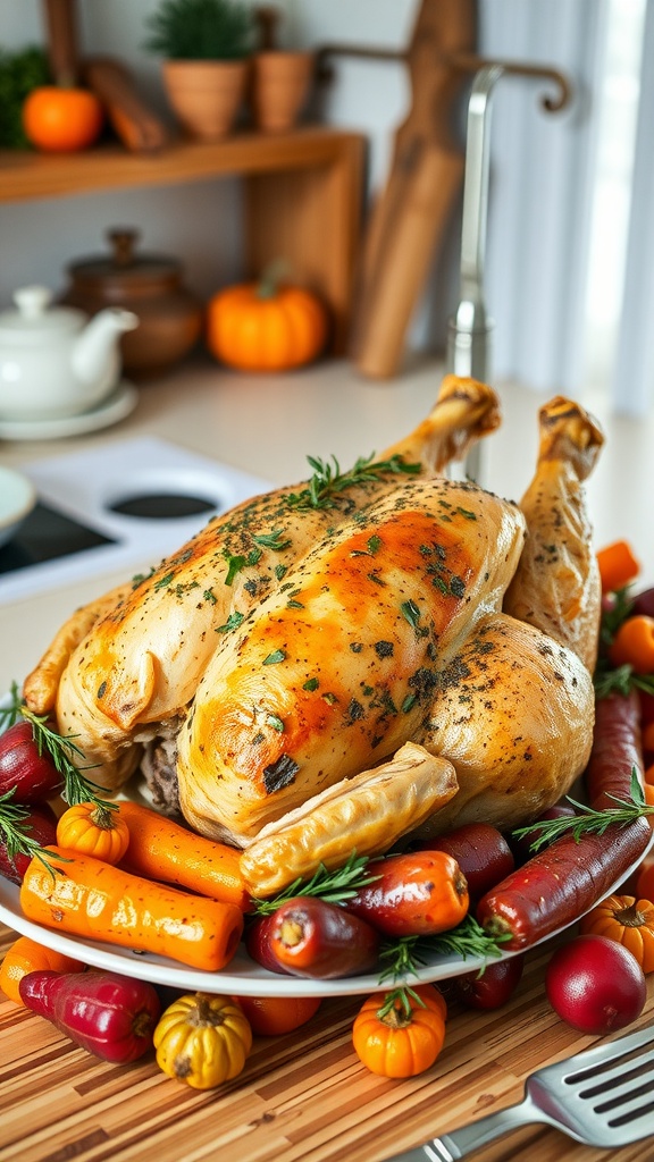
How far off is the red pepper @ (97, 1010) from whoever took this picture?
101.3 cm
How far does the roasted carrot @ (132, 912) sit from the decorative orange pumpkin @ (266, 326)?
141.3 cm
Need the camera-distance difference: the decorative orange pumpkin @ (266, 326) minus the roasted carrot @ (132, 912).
133.2 cm
